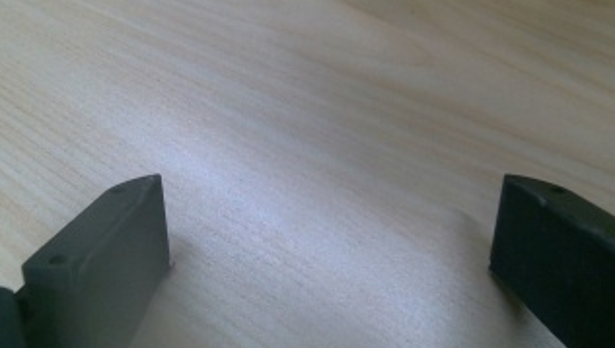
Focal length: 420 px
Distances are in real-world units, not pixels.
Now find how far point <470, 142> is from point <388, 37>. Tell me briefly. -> Roughly 1.8 inches.
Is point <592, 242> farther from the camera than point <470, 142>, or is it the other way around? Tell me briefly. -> Point <470, 142>, by depth.
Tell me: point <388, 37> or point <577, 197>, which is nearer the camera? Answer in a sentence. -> Point <577, 197> is in front.
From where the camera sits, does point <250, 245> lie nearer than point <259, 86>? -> yes
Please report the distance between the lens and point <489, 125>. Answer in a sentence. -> I'd estimate 4.9 inches.
